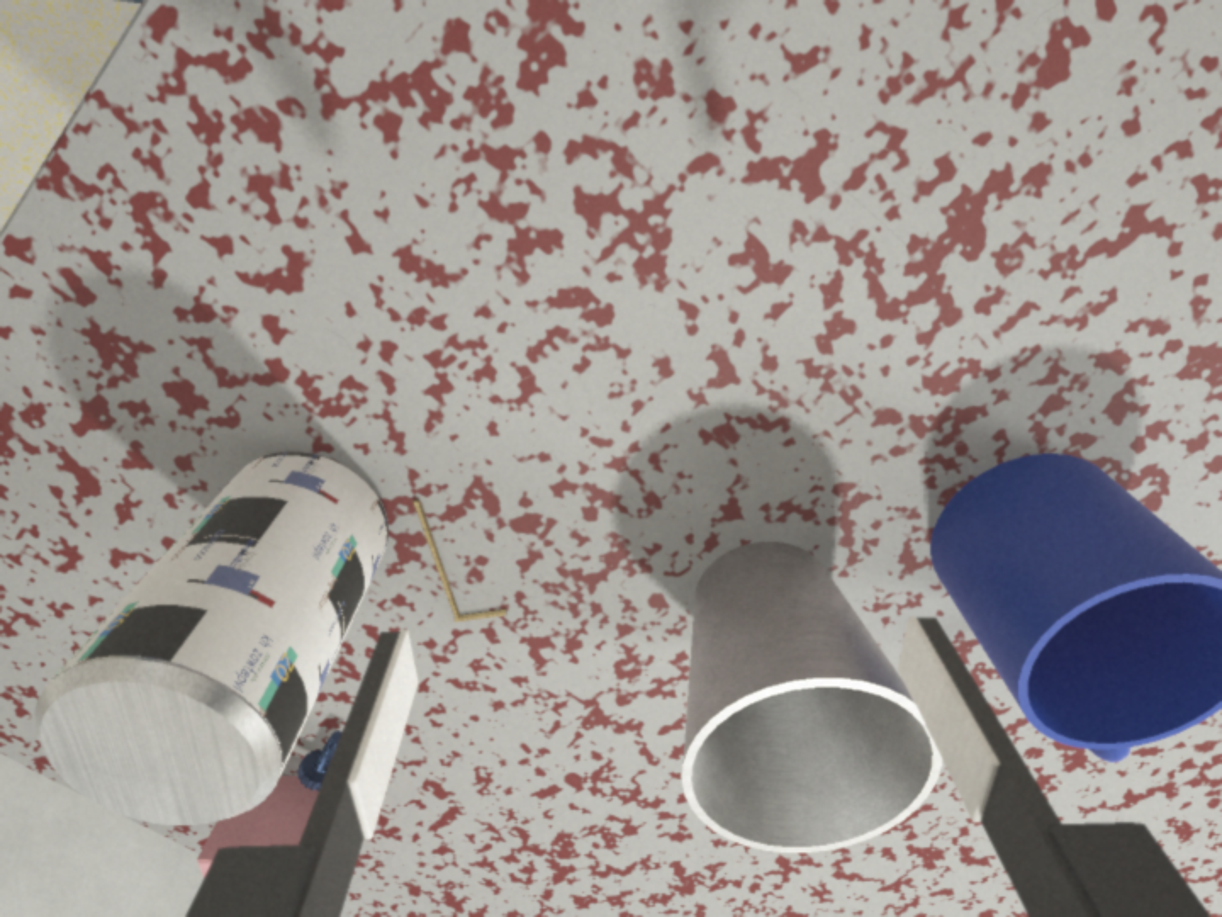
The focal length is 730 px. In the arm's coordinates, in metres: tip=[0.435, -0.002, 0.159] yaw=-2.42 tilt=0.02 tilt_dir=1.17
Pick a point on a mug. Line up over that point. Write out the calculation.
Mug: at (1063, 562)
Going straight down, the gripper lands at: (638, 385)
Error right in the image ≈ 0.140 m
Error up in the image ≈ -0.041 m
Image right, in the arm's axes = (cos(yaw), sin(yaw)) = (cos(-2.42), sin(-2.42)) = (-0.751, -0.661)
Image up, in the arm's axes = (-sin(yaw), cos(yaw)) = (0.661, -0.751)
Move = error right · image right + error up · image up = 0.140 · (-0.751, -0.661) + (-0.041) · (0.661, -0.751) = (-0.132, -0.062) m
New position = tip + move = (0.435, -0.002) + (-0.132, -0.062) = (0.303, -0.064) m
Distance to move = √((-0.132)² + (-0.062)²) = 0.146 m
Already lined up (within 0.02 m)? 0.146 ≥ 0.02, so no
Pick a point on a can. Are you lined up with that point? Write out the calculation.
Can: at (218, 647)
Going straight down, the gripper lands at: (638, 385)
Error right in the image ≈ -0.118 m
Error up in the image ≈ -0.029 m
Image right, in the arm's axes = (cos(yaw), sin(yaw)) = (cos(-2.42), sin(-2.42)) = (-0.751, -0.661)
Image up, in the arm's axes = (-sin(yaw), cos(yaw)) = (0.661, -0.751)
Move = error right · image right + error up · image up = -0.118 · (-0.751, -0.661) + (-0.029) · (0.661, -0.751) = (0.069, 0.100) m
New position = tip + move = (0.435, -0.002) + (0.069, 0.100) = (0.504, 0.098) m
Distance to move = √(0.069² + 0.100²) = 0.121 m
Lined up (within 0.02 m)? 0.121 ≥ 0.02, so no
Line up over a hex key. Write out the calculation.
Hex key: at (443, 574)
Going straight down, the gripper lands at: (638, 385)
Error right in the image ≈ -0.085 m
Error up in the image ≈ -0.086 m
Image right, in the arm's axes = (cos(yaw), sin(yaw)) = (cos(-2.42), sin(-2.42)) = (-0.751, -0.661)
Image up, in the arm's axes = (-sin(yaw), cos(yaw)) = (0.661, -0.751)
Move = error right · image right + error up · image up = -0.085 · (-0.751, -0.661) + (-0.086) · (0.661, -0.751) = (0.007, 0.121) m
New position = tip + move = (0.435, -0.002) + (0.007, 0.121) = (0.442, 0.119) m
Distance to move = √(0.007² + 0.121²) = 0.121 m
Already lined up (within 0.02 m)? 0.121 ≥ 0.02, so no
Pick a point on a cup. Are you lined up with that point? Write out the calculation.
Cup: at (801, 737)
Going straight down, the gripper lands at: (638, 385)
Error right in the image ≈ 0.065 m
Error up in the image ≈ -0.136 m
Image right, in the arm's axes = (cos(yaw), sin(yaw)) = (cos(-2.42), sin(-2.42)) = (-0.751, -0.661)
Image up, in the arm's axes = (-sin(yaw), cos(yaw)) = (0.661, -0.751)
Move = error right · image right + error up · image up = 0.065 · (-0.751, -0.661) + (-0.136) · (0.661, -0.751) = (-0.139, 0.059) m
New position = tip + move = (0.435, -0.002) + (-0.139, 0.059) = (0.296, 0.057) m
Distance to move = √((-0.139)² + 0.059²) = 0.151 m
Lined up (within 0.02 m)? 0.151 ≥ 0.02, so no
